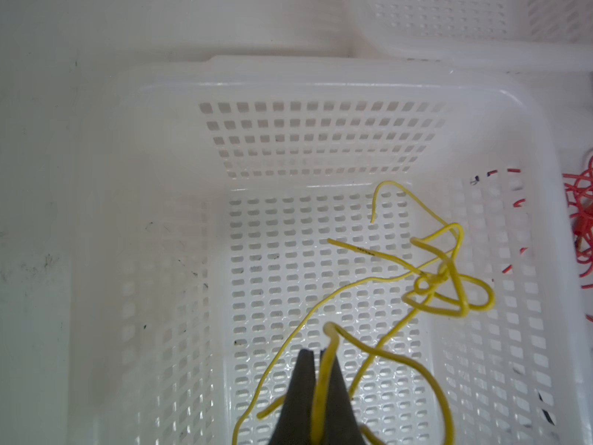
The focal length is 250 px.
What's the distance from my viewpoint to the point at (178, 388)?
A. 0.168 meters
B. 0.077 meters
A
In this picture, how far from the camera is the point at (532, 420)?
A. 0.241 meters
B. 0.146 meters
B
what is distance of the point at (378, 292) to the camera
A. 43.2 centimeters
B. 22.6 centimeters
B
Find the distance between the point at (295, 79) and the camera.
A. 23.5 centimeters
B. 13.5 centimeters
B
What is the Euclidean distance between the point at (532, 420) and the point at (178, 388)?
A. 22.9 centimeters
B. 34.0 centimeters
A
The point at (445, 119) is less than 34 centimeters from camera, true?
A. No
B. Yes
B
